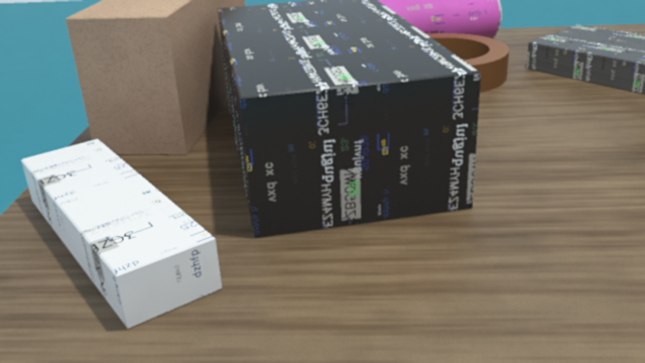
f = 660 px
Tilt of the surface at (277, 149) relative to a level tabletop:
90°
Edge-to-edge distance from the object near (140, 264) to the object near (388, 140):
3.5 cm
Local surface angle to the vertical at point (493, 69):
0°
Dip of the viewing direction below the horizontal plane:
26°
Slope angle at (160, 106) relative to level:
90°
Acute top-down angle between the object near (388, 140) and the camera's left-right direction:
79°
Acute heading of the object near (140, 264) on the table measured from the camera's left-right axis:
54°
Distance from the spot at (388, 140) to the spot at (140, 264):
13.6 cm
